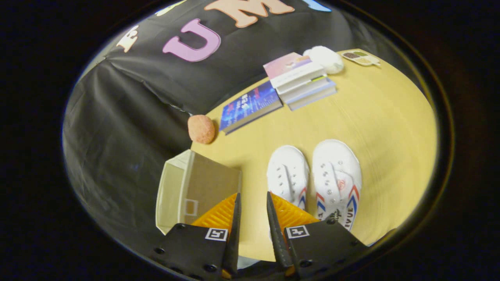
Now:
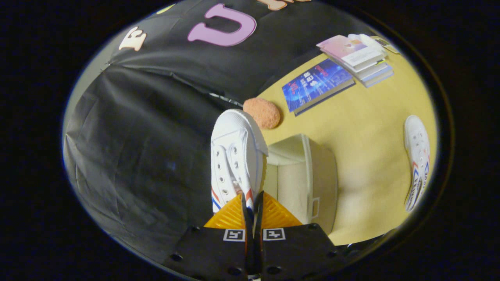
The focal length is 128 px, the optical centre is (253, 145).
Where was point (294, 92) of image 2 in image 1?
[228, 113]
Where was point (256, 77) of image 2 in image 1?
[211, 94]
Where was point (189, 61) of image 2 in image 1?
[160, 71]
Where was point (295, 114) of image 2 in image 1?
[225, 133]
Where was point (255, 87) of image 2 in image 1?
[209, 103]
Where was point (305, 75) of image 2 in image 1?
[243, 96]
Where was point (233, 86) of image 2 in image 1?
[190, 99]
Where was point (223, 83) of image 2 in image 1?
[182, 96]
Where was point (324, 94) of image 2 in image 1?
[248, 117]
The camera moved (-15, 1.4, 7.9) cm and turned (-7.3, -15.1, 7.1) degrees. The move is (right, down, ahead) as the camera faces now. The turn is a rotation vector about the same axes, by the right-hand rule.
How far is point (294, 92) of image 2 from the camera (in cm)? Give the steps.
In image 1: (228, 113)
Lens distortion: too large to triangulate
Depth by eye ≈ 43.5 cm
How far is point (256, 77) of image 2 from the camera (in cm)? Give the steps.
In image 1: (211, 94)
Lens distortion: too large to triangulate
Depth by eye ≈ 69.1 cm
